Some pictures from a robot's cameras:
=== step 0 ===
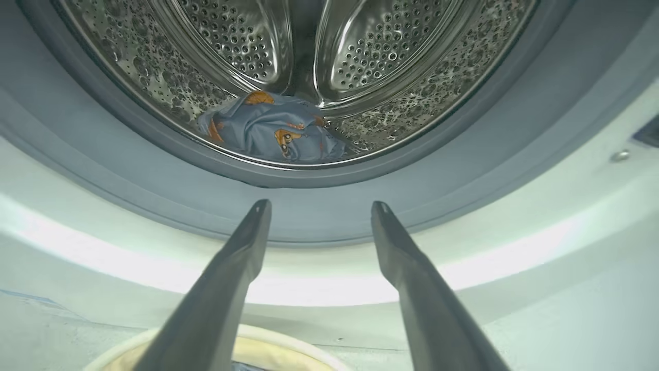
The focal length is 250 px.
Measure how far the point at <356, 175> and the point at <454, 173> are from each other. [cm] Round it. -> 9
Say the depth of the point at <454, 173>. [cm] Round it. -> 17
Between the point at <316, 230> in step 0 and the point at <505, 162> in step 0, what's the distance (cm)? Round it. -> 14
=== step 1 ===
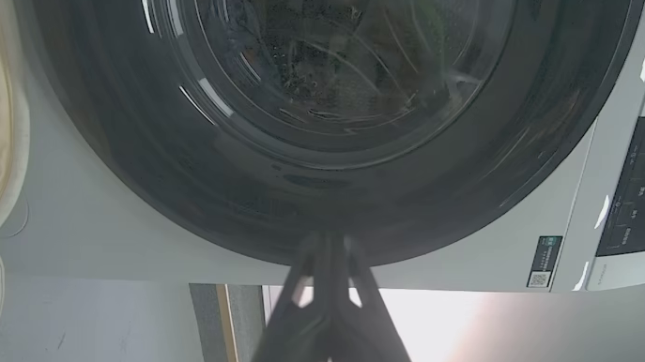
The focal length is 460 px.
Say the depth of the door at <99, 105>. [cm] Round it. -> 43
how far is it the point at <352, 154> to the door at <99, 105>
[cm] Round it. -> 24
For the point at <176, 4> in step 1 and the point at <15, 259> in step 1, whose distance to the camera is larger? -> point at <15, 259> in step 1
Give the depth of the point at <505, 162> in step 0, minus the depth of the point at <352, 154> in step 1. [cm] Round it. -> -32
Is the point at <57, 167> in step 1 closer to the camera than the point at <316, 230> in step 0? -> no
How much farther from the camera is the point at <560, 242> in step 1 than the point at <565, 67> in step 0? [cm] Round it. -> 35
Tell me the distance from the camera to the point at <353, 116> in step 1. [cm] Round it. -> 46
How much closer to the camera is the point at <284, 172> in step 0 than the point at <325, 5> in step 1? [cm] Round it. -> 17
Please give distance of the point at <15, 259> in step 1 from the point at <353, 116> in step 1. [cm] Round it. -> 47
